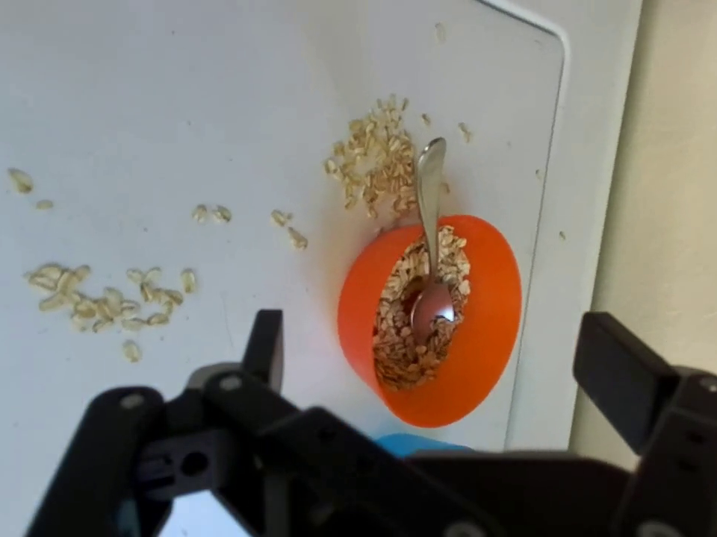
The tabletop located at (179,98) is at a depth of 0.247 m.
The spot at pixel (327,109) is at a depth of 0.294 m.
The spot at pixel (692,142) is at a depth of 0.483 m.
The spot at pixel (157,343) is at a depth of 0.256 m.
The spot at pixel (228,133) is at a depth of 0.262 m.
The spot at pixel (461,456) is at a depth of 0.098 m.
